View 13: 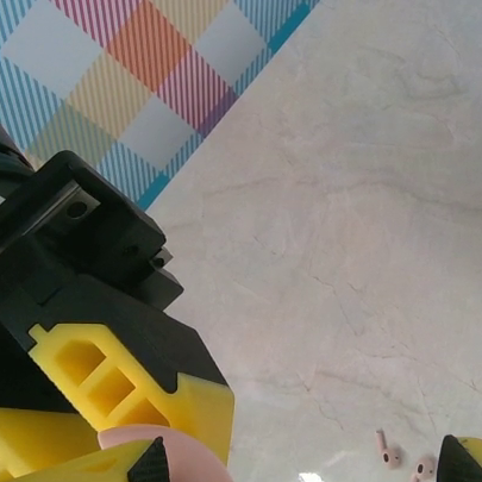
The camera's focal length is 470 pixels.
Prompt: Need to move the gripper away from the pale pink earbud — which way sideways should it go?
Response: Left

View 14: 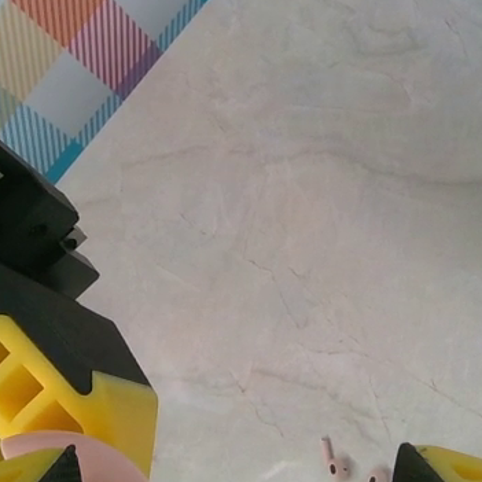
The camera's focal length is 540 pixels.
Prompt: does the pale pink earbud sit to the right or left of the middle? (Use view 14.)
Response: Right

